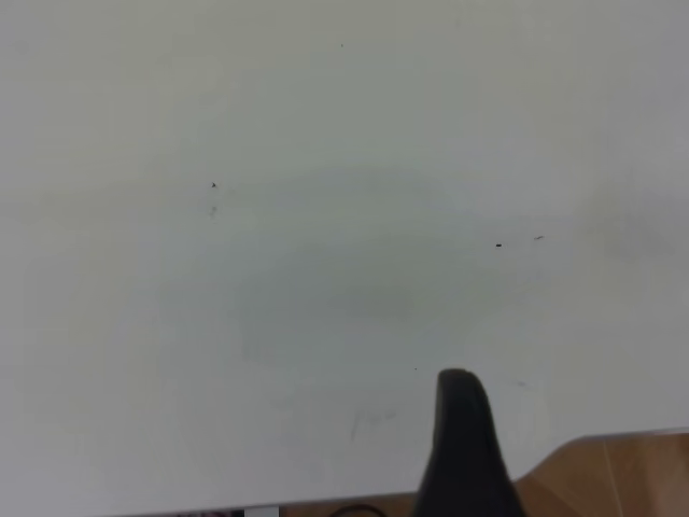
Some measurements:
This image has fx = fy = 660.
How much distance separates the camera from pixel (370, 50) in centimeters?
53.6 cm
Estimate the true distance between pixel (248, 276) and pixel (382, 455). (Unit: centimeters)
15.3 cm
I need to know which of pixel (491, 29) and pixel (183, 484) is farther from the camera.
pixel (491, 29)
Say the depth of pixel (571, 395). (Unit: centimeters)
42.0 cm
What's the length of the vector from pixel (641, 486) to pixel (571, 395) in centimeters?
83.6 cm
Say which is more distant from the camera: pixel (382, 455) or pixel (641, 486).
pixel (641, 486)
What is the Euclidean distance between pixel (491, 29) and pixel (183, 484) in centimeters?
41.3 cm
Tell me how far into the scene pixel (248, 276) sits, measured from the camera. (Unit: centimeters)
46.2 cm
